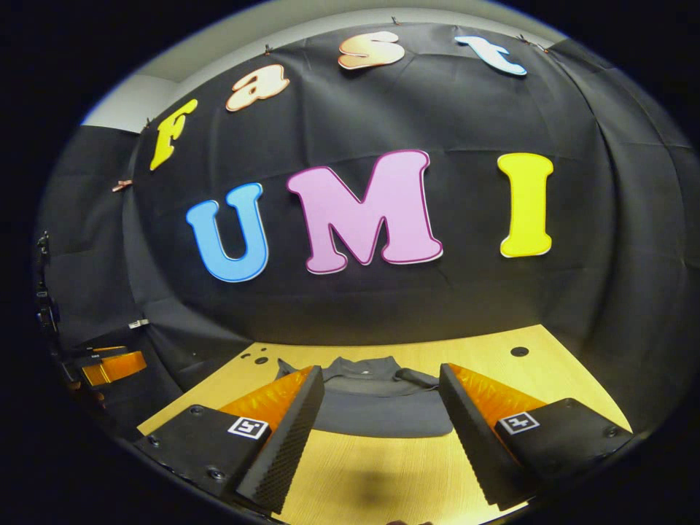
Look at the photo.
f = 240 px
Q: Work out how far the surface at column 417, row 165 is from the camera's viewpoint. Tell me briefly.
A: I'd estimate 487mm.
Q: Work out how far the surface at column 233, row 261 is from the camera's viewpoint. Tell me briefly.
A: I'd estimate 662mm.
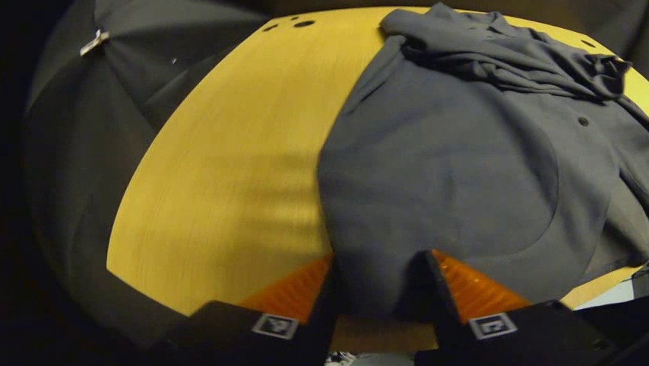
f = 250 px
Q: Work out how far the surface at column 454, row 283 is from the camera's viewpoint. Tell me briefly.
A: I'd estimate 95mm.
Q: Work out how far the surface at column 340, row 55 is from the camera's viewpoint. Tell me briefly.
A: I'd estimate 320mm.
